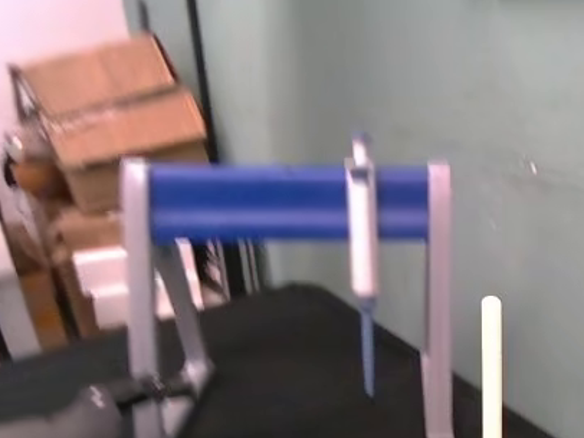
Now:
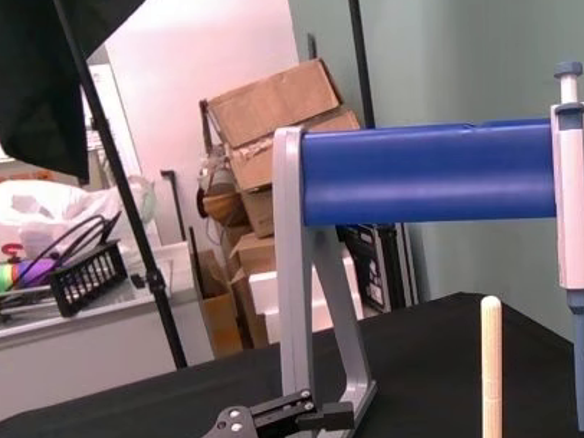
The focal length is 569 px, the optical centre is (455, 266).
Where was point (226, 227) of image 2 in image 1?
[42, 201]
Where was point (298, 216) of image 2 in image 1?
[146, 234]
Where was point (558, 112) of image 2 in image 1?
[352, 172]
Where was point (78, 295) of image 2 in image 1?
out of view
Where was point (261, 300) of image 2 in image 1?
[88, 282]
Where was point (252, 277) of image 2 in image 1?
[77, 257]
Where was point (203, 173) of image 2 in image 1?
[14, 142]
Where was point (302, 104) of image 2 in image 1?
[133, 80]
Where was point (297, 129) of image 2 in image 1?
[144, 165]
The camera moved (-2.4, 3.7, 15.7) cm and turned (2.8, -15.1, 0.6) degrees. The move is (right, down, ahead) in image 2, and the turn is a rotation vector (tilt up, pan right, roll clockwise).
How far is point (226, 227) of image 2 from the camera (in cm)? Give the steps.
Match in image 1: (42, 201)
Lens distortion: too large to triangulate
Depth by eye ≈ 206.3 cm
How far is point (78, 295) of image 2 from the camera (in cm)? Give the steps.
Match in image 1: out of view, so can't triangulate
Depth by eye ≈ 107.3 cm
